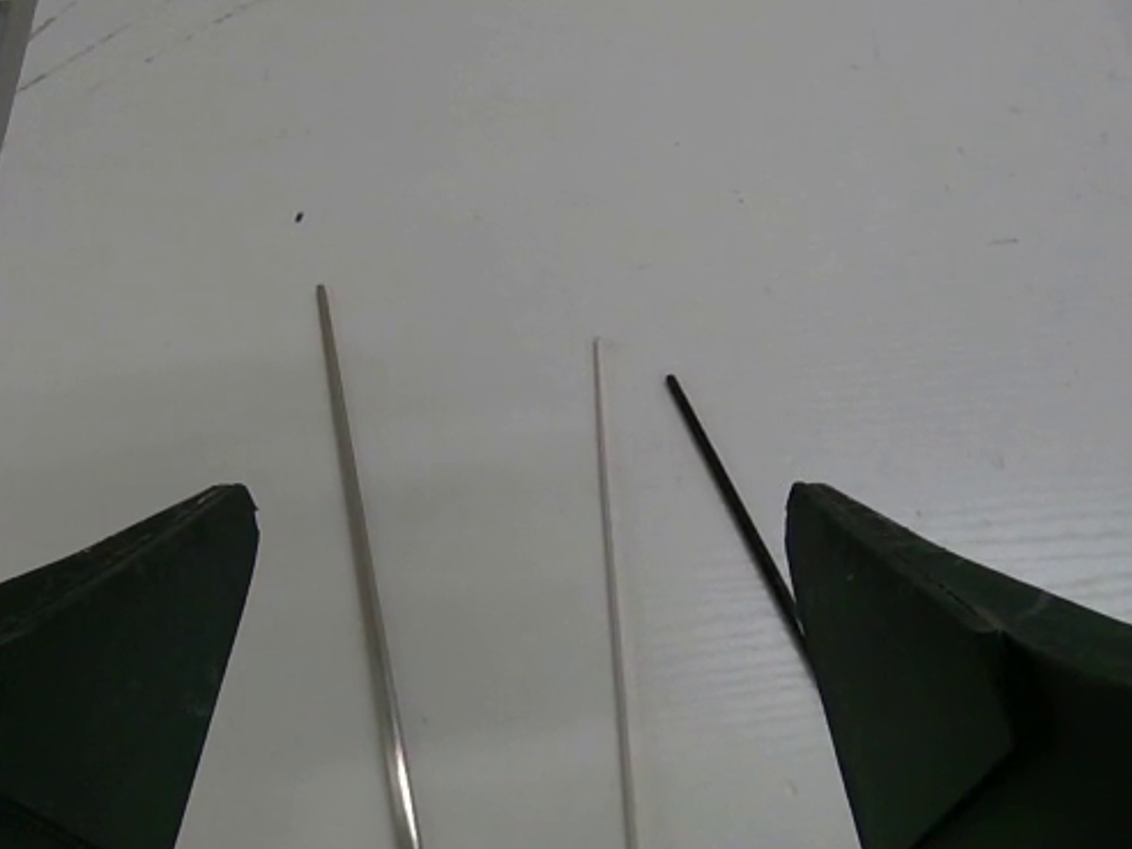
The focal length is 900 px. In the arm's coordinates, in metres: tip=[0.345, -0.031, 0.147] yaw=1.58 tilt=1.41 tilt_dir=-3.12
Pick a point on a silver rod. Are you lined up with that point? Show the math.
Silver rod: pixel (399, 790)
Going straight down, the gripper lands at: (563, 686)
Offset right in the picture ≈ -0.047 m
Offset up in the picture ≈ -0.029 m
Picture right, in the arm's axes = (cos(yaw), sin(yaw)) = (cos(1.58), sin(1.58)) = (-0.009, 1.000)
Picture up, in the arm's axes = (-sin(yaw), cos(yaw)) = (-1.000, -0.009)
Move = offset right · picture right + offset up · picture up = -0.047 · (-0.009, 1.000) + (-0.029) · (-1.000, -0.009) = (0.029, -0.047) m
Target = tip + move = (0.345, -0.031) + (0.029, -0.047) = (0.374, -0.078) m
Length of the move = √(0.029² + (-0.047)²) = 0.055 m
Lined up (within 0.02 m)? 0.055 ≥ 0.02, so no
